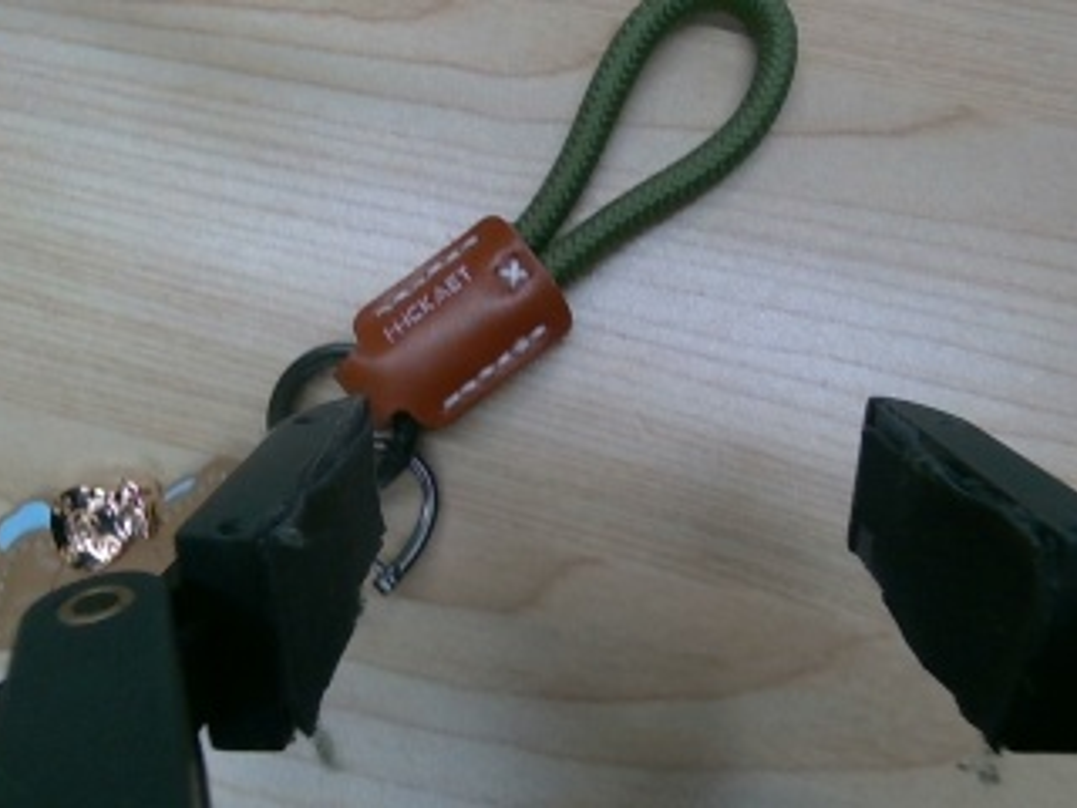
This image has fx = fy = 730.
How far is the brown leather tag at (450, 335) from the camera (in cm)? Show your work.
Physical span ≈ 2.4 cm
Edge pixels: (407, 279), (491, 388)
Span in pixels = √((491 - 407)² + (388 - 279)²) = 138 px
Distance = focal length × physical span / span in pixels = 730 × 2.4 / 138 = 12.7 cm
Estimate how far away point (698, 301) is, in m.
0.13
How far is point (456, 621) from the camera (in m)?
0.13
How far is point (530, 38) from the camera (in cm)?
13.6
